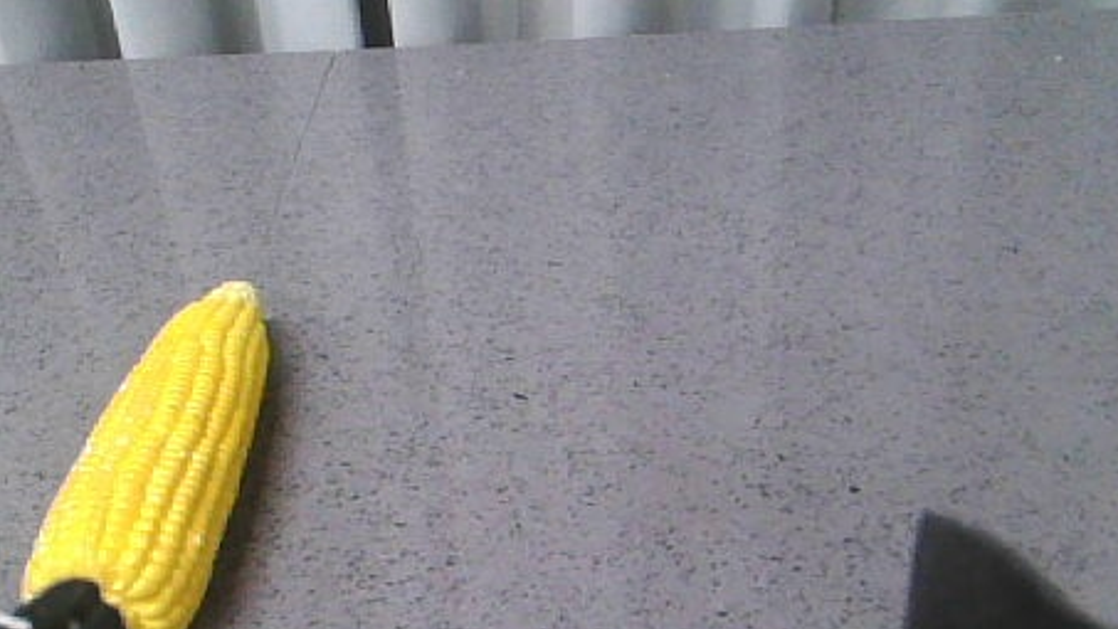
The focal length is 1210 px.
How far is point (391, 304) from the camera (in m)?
0.518
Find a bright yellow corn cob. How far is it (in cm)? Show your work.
Pixel: (139, 514)
Edges: (97, 425), (234, 494)
Span in pixels = sqrt((234 - 97)^2 + (494 - 425)^2) = 153 px
True span: about 4.8 cm
Depth = focal length * true span / span in pixels = 1210 * 4.8 / 153 = 38.0 cm
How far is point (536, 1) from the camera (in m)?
0.765
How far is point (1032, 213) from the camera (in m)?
0.546
